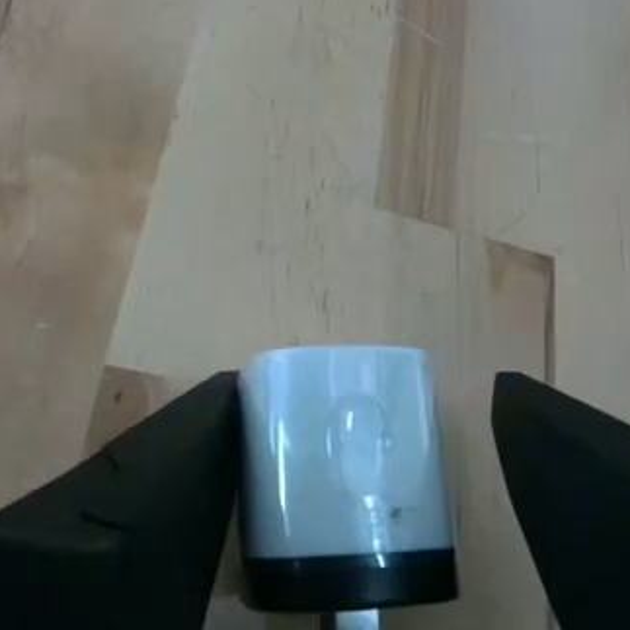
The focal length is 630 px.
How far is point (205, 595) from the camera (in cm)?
8.5
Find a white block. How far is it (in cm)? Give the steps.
Position in the image: (336, 459)
Opposite edges: (239, 491), (446, 483)
Apparent size = sqrt((446 - 239)^2 + (491 - 483)^2) = 207 px
Actual size ≈ 3.0 cm
Depth = focal length * actual size / apparent size = 630 * 3.0 / 207 = 9.1 cm
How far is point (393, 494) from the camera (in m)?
0.086
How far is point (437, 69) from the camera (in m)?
0.152
